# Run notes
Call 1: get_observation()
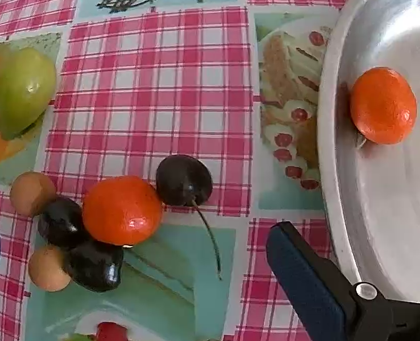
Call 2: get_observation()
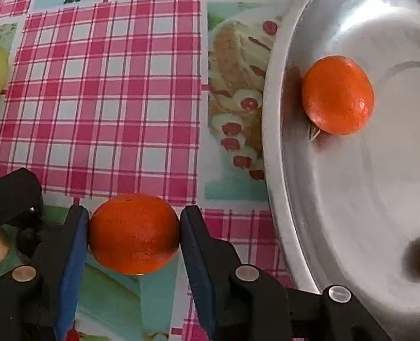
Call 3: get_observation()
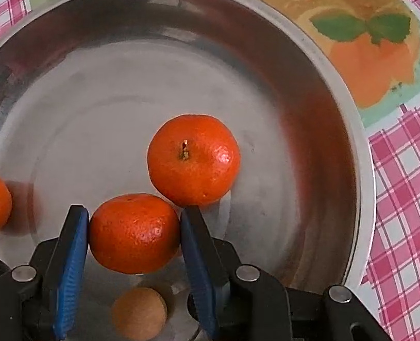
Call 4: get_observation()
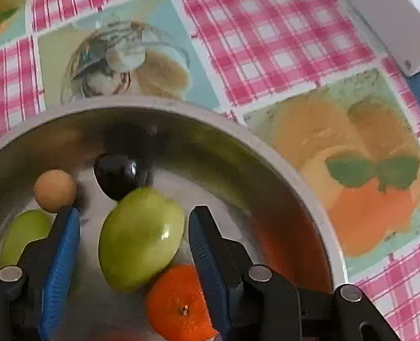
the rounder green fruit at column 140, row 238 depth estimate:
138 millimeters.
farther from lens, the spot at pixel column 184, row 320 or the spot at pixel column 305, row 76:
The spot at pixel column 305, row 76.
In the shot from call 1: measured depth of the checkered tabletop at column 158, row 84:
176 millimeters.
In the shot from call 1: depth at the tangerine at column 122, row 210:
133 millimeters.
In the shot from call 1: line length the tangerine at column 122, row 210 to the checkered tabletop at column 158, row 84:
81 millimeters.
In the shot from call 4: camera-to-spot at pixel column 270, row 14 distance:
215 millimeters.
